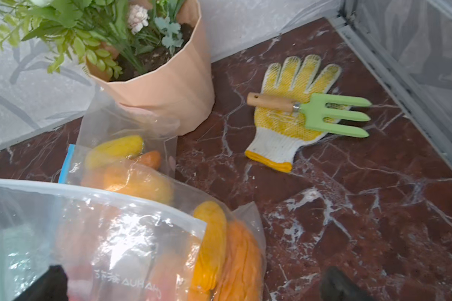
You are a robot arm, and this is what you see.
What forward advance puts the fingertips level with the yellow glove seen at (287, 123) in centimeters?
33.3 centimetres
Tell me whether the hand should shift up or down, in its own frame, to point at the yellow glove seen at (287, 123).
down
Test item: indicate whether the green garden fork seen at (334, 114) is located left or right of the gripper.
right
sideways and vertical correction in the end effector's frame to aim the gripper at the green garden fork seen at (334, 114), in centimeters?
right: 23.1 centimetres; down: 7.1 centimetres
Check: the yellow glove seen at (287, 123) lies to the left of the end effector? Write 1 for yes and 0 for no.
0
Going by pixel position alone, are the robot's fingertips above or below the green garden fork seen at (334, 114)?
below
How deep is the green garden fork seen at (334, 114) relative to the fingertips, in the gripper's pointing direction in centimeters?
31.9 centimetres
